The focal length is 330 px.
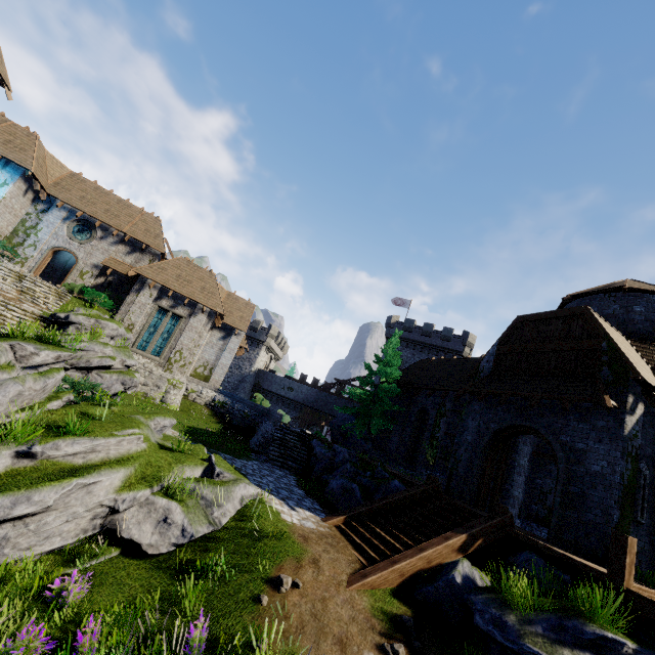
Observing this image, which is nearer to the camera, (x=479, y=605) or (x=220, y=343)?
(x=479, y=605)

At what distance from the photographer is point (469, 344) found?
137 ft

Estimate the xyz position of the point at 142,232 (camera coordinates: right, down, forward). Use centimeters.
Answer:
(-1533, -785, 2717)

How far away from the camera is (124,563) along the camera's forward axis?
7.36 metres

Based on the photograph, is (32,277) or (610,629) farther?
(32,277)

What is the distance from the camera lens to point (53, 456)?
7.36m

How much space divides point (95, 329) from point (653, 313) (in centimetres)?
2805

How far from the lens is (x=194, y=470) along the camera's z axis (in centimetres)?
975

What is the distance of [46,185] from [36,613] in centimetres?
2926

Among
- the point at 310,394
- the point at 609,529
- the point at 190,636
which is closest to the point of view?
the point at 190,636

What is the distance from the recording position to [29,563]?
6.30 metres

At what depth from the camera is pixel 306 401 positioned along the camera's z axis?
4719 centimetres

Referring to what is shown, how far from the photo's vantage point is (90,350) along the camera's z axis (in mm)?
16312

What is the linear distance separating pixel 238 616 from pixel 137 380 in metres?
14.6

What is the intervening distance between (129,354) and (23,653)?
15.1 m

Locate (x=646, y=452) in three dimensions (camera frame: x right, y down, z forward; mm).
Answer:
(10951, 4307, 11250)

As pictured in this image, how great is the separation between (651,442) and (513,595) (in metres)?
8.81

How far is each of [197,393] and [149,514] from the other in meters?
18.4

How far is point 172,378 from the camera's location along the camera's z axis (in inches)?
941

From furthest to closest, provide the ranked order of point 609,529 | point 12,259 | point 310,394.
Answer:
point 310,394 > point 12,259 > point 609,529

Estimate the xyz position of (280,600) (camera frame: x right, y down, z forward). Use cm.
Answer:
(-98, 572, 687)

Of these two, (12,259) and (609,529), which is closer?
(609,529)

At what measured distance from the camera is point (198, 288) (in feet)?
84.8
